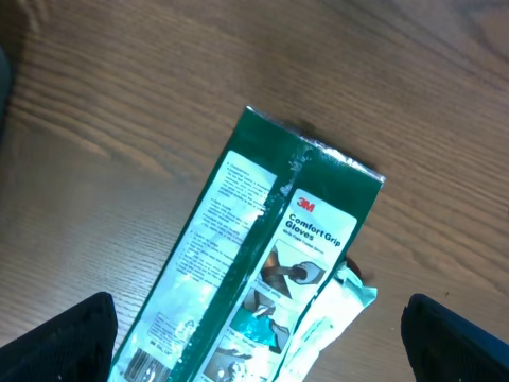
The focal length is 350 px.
1. how far ahead along the gripper direction is the packet at 286,200
[metres] Digits only.
0.194
2. Lateral shift needed to align the end effector with the packet at 286,200 in metres?
0.026 right
